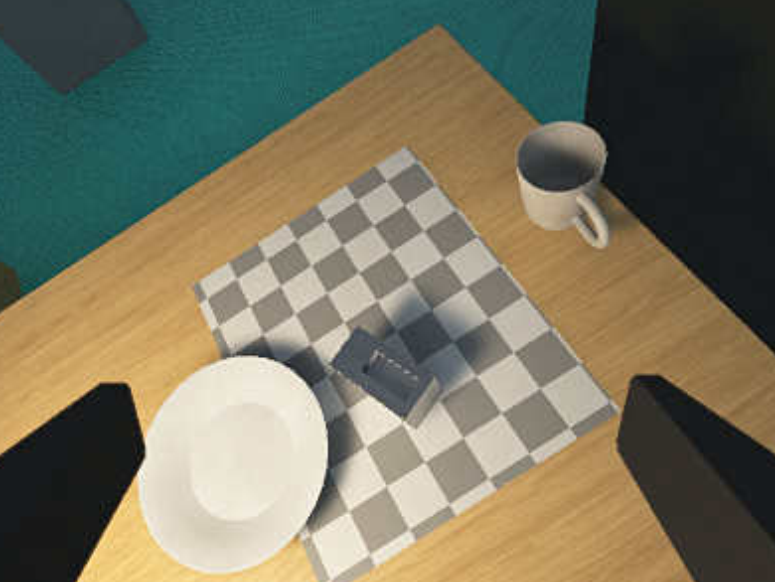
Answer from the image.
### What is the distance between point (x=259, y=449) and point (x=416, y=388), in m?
0.166 meters.

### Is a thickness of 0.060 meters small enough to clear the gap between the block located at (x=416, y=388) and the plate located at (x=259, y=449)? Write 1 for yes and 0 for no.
0

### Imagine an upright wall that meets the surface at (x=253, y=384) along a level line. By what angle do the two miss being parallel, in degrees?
61 deg.

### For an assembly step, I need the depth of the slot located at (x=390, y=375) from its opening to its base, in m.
0.009 meters.

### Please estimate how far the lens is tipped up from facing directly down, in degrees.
28 deg.

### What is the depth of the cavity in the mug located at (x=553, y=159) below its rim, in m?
0.068 meters.

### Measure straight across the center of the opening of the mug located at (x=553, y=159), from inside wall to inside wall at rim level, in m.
0.069 meters.

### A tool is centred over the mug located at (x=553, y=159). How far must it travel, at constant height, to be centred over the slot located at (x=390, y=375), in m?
0.227 meters.

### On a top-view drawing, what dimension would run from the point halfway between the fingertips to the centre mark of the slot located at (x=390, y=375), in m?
0.119 meters.

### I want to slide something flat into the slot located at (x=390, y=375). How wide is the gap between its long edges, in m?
0.021 meters.

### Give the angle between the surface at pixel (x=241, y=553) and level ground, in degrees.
31 deg.

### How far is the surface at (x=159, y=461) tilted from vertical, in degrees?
59 deg.

